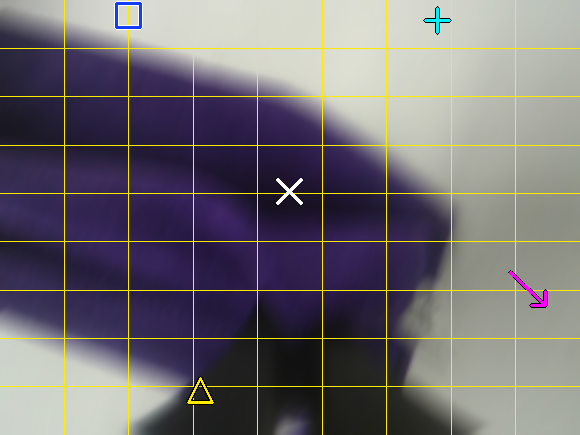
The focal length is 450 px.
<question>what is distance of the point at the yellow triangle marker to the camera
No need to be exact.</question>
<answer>7 cm</answer>
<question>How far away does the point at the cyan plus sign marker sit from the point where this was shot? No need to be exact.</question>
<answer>19 cm</answer>
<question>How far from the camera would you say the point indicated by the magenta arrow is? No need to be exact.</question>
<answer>18 cm</answer>
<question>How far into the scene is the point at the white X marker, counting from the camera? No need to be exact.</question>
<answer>20 cm</answer>
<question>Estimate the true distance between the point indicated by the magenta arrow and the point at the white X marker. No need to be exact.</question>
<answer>11 cm</answer>
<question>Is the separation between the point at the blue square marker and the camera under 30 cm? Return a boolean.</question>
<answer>true</answer>
